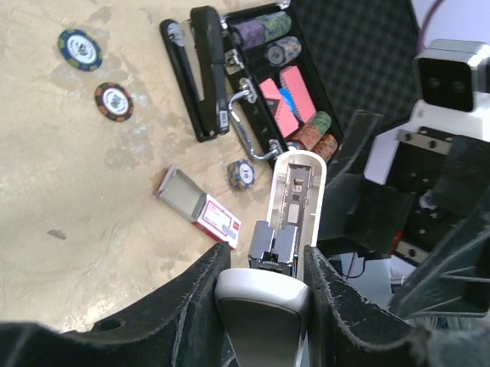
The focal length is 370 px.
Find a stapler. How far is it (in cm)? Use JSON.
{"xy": [192, 36], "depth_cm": 45.0}
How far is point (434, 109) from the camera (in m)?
0.265
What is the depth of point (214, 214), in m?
0.432
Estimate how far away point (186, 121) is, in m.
0.440
